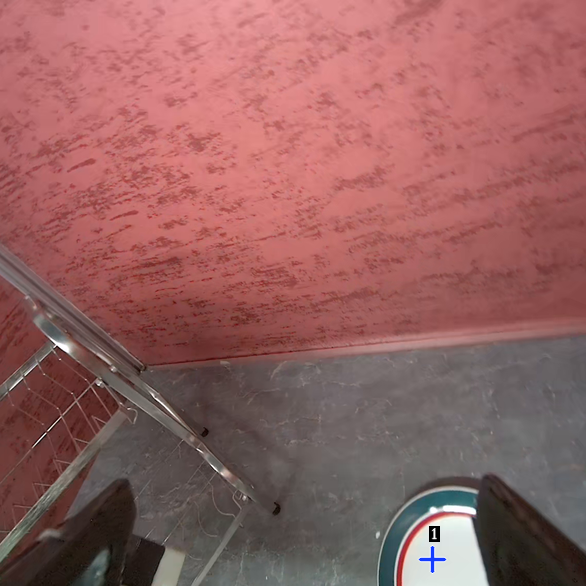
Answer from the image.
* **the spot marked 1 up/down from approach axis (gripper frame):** 0.366m down
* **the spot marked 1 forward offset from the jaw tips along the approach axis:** 0.185m
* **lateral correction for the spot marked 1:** right
